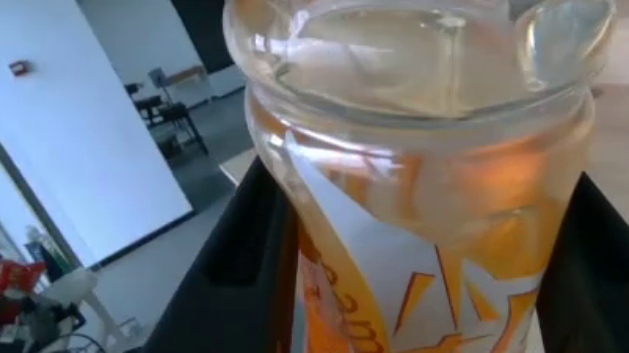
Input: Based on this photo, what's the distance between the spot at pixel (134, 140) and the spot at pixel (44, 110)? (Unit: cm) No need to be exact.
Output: 51 centimeters.
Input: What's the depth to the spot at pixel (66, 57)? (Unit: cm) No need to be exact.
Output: 312 centimeters.
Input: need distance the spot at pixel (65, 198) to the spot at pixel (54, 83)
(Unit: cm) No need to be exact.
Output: 69 centimeters.
